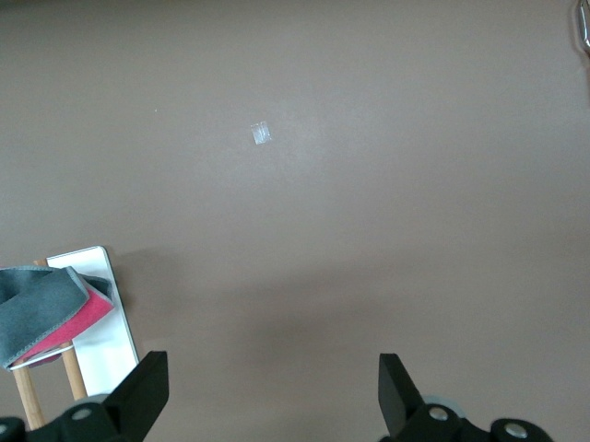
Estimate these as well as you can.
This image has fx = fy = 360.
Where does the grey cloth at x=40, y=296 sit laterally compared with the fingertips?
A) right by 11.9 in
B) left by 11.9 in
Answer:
B
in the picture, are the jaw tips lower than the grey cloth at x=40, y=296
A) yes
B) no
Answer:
A
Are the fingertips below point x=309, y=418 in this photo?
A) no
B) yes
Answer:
A
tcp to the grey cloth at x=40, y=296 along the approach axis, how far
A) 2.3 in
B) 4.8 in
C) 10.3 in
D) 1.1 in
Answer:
C
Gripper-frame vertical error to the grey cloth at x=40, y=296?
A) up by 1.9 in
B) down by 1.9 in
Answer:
B
